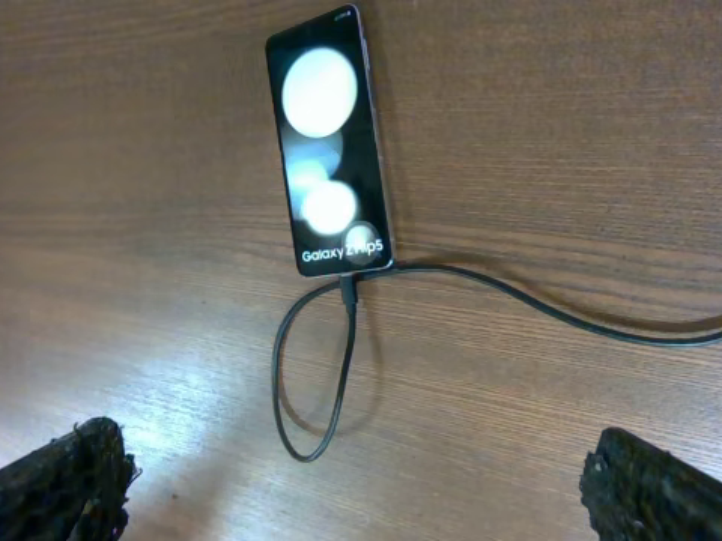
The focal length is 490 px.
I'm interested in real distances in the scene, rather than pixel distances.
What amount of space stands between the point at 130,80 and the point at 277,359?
0.261 m

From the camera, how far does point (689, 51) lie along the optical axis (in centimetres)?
23.4

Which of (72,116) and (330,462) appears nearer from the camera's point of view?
(330,462)

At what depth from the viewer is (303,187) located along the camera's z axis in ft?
1.068

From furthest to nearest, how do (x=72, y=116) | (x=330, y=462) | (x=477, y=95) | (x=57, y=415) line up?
(x=57, y=415)
(x=72, y=116)
(x=330, y=462)
(x=477, y=95)

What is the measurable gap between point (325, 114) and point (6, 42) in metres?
0.377

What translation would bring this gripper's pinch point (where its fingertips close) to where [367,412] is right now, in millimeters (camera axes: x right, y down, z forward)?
(5, 62, 238)

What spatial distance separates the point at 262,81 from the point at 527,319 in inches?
9.43

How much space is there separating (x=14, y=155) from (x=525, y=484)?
0.541 m

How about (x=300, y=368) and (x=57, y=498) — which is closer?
(x=57, y=498)

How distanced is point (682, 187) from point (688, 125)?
3.0 cm

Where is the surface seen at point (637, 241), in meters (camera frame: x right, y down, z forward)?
(0.143, -0.015, 0.252)

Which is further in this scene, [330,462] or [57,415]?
[57,415]

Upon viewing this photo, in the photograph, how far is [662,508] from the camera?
0.244ft

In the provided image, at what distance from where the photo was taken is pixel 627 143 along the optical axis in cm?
24.9

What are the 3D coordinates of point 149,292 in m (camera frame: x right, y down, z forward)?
(-0.180, 0.019, 0.416)

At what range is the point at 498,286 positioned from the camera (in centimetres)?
28.5

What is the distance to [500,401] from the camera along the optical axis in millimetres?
293

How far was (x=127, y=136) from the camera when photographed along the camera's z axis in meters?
0.409

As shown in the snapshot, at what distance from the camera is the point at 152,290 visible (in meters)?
0.414

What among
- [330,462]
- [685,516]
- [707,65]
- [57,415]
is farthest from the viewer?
[57,415]

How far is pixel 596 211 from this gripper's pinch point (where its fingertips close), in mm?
217

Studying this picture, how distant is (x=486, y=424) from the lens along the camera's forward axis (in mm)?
297

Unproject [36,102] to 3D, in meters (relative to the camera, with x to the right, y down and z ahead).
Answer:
(-0.307, -0.159, 0.458)

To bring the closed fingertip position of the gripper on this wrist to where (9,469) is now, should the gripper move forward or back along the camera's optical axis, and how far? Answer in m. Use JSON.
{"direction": "back", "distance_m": 0.025}

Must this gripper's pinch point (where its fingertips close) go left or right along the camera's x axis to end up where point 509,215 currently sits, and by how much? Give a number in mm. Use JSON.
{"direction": "right", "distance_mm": 85}

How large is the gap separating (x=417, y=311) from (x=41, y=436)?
0.450 meters
